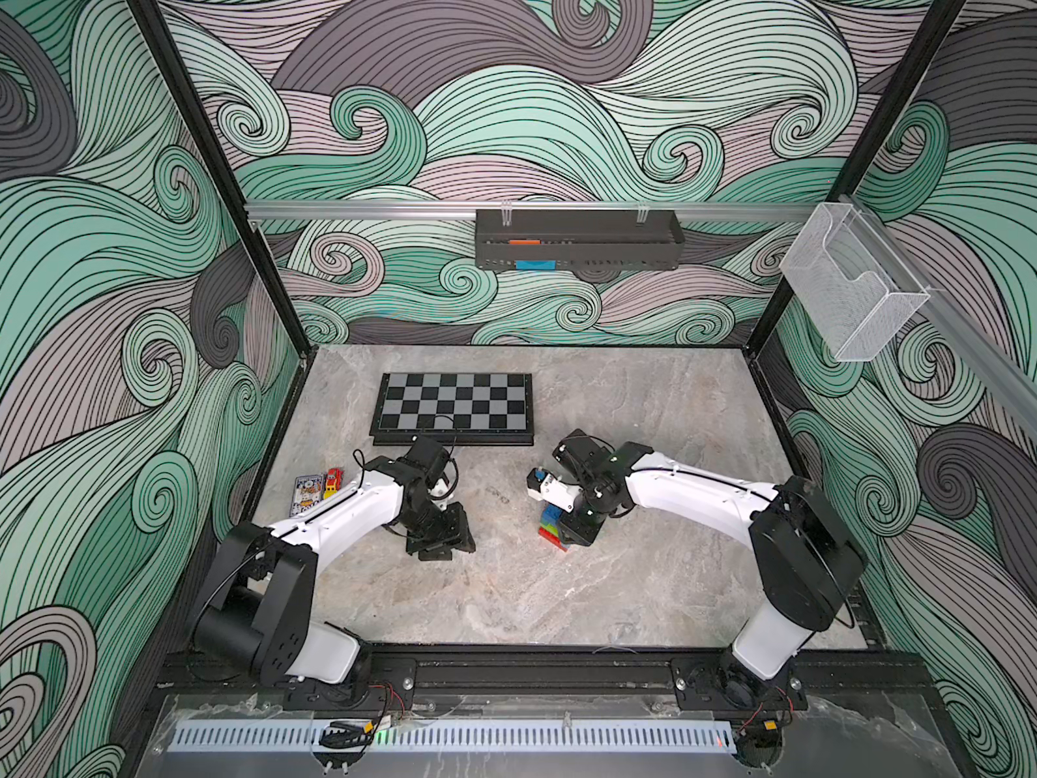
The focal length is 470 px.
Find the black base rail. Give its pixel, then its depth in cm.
(865, 672), 77.7 cm
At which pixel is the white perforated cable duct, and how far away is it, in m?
(405, 734), 0.710 m
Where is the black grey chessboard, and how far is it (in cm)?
(472, 409), 106.2 cm
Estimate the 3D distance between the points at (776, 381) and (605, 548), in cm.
65.0
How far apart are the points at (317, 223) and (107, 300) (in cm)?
44.5
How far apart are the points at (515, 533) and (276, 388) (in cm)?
68.2
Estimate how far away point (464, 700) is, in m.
0.734
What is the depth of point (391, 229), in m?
1.034
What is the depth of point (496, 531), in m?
0.921
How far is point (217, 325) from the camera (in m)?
0.917
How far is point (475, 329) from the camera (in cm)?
124.2
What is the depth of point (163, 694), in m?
0.739
